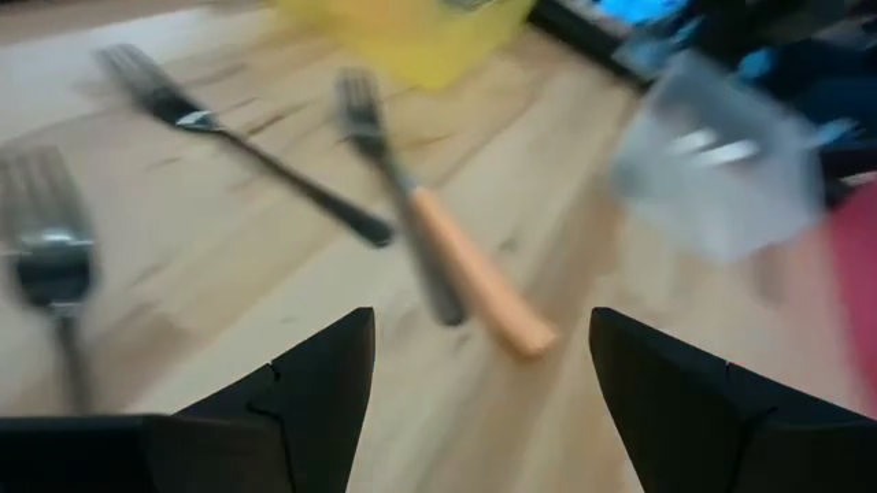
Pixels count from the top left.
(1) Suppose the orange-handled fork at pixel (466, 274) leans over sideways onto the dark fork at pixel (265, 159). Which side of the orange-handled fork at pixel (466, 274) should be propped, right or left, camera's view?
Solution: Left.
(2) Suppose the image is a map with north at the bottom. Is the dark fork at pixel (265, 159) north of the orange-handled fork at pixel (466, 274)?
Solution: No.
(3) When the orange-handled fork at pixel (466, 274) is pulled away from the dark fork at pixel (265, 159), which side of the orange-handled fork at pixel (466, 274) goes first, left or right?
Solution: Right.
